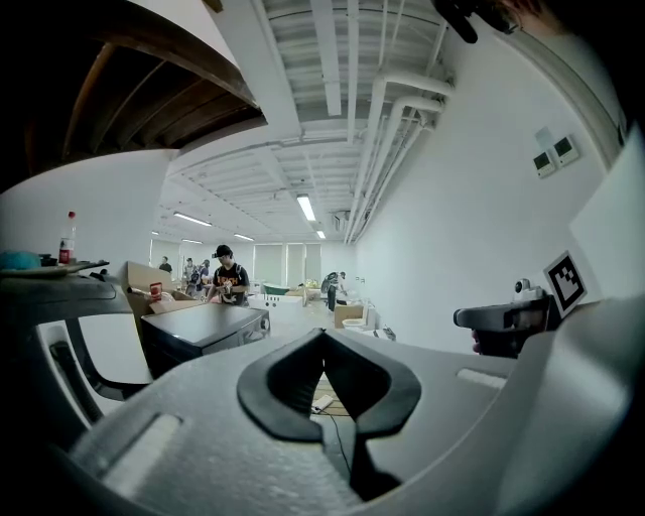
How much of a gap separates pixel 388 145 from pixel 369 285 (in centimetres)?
302.3

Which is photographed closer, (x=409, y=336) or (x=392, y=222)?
(x=409, y=336)

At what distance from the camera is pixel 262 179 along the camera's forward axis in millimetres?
2383

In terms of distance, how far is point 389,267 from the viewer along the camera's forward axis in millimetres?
2241

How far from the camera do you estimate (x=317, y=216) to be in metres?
4.039

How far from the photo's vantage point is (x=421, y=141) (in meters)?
1.080

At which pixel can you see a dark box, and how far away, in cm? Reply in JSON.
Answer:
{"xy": [203, 328], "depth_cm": 57.6}

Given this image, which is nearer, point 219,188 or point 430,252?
point 430,252

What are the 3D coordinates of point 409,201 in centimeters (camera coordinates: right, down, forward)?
(99.6, -60.0, 152.2)

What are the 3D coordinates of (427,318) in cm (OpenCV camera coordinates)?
(95.5, 58.3, 113.9)

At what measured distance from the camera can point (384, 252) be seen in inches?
98.03

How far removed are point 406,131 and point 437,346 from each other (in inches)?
74.51

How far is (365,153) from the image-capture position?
1.305 metres

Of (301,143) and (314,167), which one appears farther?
(314,167)

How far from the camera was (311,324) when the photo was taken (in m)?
3.695

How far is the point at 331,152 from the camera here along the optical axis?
1778 mm

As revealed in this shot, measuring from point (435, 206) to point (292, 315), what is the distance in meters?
3.788

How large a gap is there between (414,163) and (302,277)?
4.752 m
